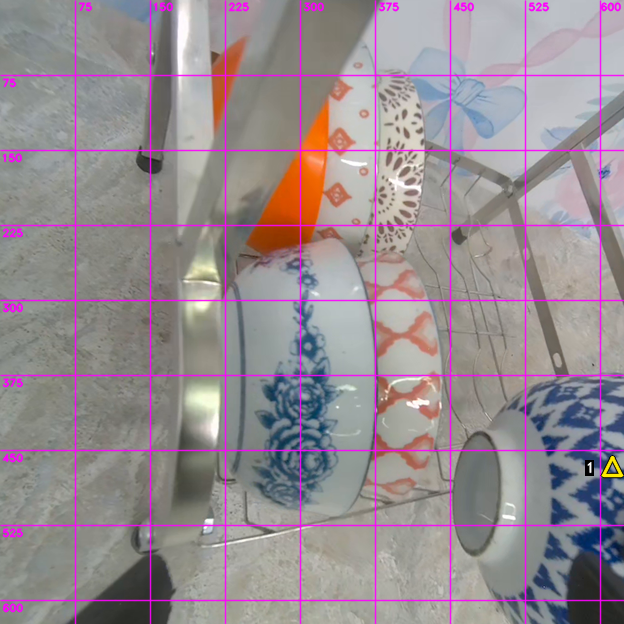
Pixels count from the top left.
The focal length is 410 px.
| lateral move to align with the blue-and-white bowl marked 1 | right 8.4 centimeters |
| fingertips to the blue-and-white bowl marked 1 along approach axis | 4.5 centimeters |
